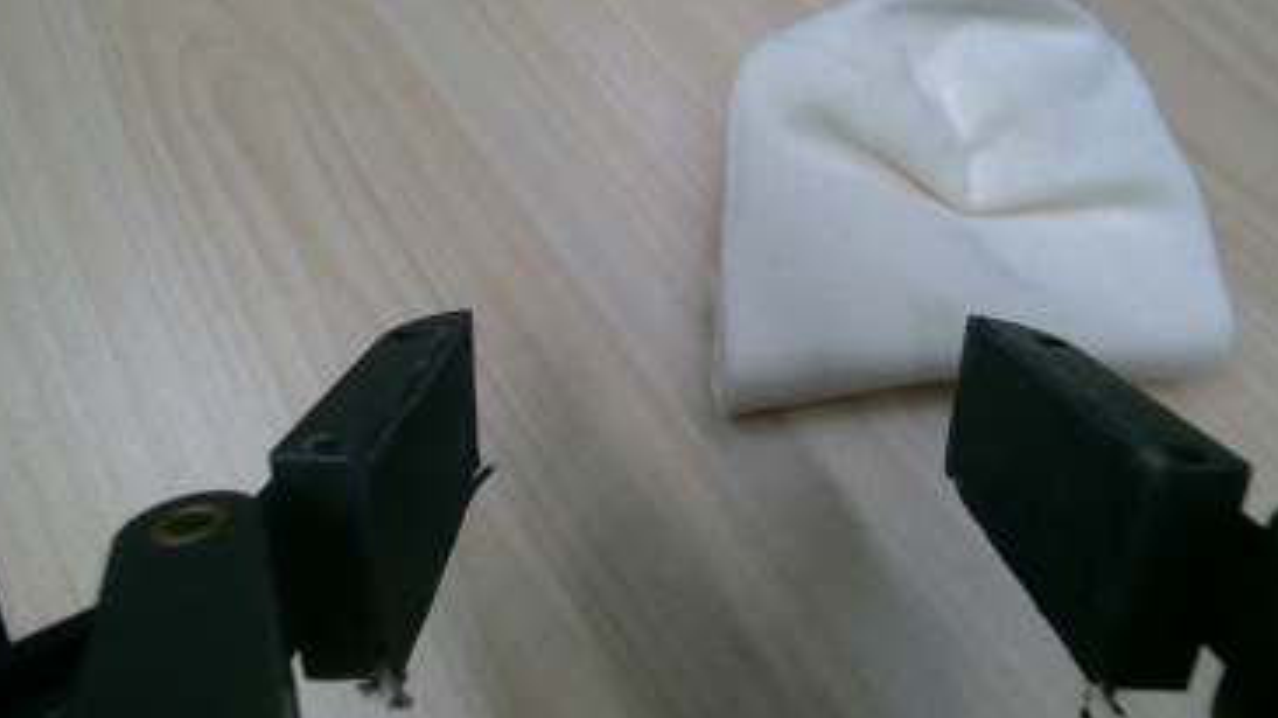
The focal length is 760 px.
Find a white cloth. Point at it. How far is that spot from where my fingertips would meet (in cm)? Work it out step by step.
Where the fingertips would meet: pixel (699, 348), depth ~ 11.2 cm
White cloth: pixel (964, 183), depth ~ 13.7 cm
Ahead = object depth - fingertip depth = 13.7 - 11.2 = 2.5 cm
Right of the fingertips ~ 5.0 cm
Down from the fingertips ~ -2.8 cm
Straight-line distance = sqrt(ahead**2 + right**2 + down**2) = sqrt(2.5**2 + 5.0**2 + (-2.8)**2) = 6.3 cm
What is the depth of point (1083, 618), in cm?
7.1
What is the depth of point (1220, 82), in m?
0.163
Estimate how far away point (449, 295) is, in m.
0.142
